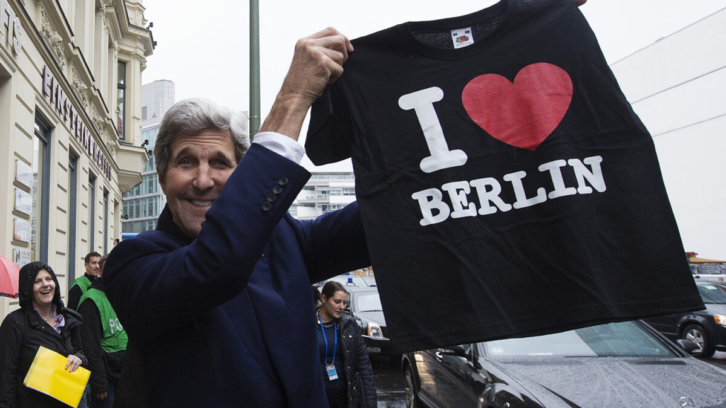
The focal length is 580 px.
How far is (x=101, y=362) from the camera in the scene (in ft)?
17.7

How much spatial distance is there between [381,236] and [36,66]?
7761 millimetres

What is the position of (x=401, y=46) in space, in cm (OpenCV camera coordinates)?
(13, -52, 188)

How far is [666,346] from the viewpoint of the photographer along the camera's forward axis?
5.11 metres

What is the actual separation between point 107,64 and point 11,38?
11.0 metres

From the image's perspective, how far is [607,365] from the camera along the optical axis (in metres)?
4.55

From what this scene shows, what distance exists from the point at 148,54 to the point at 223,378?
23.1 meters

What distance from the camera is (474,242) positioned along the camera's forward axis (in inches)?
68.2

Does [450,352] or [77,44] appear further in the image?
[77,44]

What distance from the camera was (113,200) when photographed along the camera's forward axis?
61.5 feet

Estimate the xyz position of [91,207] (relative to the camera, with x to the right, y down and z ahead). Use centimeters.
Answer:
(-638, 7, 1356)

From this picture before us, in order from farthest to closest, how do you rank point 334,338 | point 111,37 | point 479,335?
point 111,37, point 334,338, point 479,335

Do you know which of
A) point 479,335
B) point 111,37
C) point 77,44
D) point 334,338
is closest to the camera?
point 479,335

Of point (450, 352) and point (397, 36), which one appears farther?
point (450, 352)

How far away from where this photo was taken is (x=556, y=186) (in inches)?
69.0

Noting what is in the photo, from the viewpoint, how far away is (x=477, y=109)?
184 cm

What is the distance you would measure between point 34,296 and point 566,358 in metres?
4.41

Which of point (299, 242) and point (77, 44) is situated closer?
point (299, 242)

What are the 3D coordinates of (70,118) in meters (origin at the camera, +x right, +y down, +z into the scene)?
(-5.18, -1.52, 10.21)

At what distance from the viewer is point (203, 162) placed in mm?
1619

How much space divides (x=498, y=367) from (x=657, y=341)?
5.15 feet

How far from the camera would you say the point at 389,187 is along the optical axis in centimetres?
179

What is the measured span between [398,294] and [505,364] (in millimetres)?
3449
